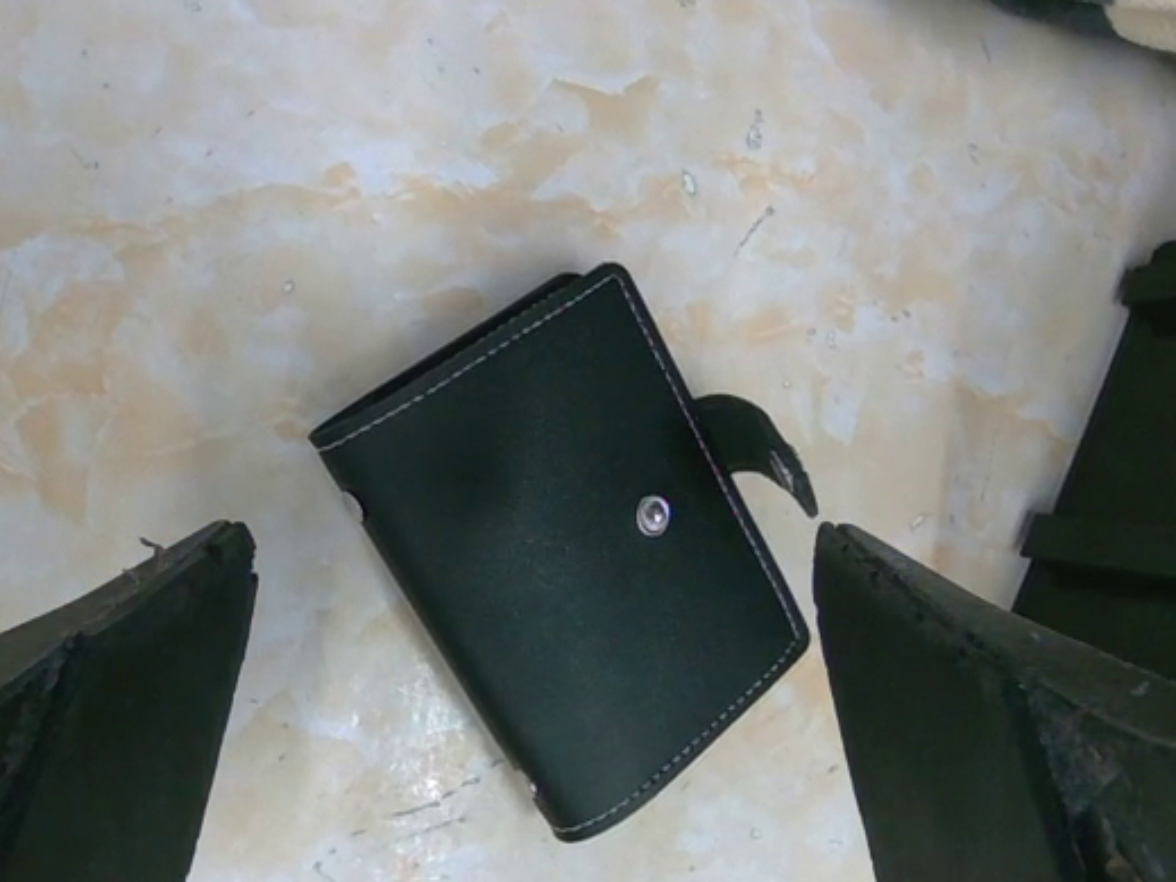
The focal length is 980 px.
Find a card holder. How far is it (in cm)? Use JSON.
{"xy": [531, 463], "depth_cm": 20.1}
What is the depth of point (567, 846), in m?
0.23
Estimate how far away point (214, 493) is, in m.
0.19
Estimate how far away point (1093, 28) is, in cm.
28.1
